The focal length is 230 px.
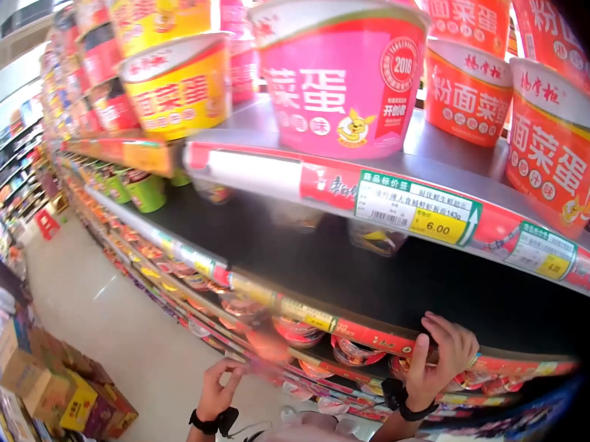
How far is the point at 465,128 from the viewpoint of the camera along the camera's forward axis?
19.2 cm

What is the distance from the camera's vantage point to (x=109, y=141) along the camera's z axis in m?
0.293

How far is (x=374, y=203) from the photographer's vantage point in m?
0.146

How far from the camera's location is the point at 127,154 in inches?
10.73

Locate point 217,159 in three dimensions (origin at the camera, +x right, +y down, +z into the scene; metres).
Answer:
(-0.068, -0.055, 0.191)

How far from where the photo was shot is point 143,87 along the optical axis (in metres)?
0.177

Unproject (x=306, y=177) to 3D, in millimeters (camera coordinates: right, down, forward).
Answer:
(8, -31, 161)

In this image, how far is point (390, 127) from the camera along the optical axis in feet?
0.447

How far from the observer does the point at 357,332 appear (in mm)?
284

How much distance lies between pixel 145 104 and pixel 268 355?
0.703m

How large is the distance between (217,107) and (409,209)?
222mm

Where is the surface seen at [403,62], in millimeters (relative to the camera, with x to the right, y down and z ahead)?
(66, -92, 101)

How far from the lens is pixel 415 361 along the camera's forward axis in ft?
0.723

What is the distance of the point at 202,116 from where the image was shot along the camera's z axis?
0.212 meters

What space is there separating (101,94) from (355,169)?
402mm
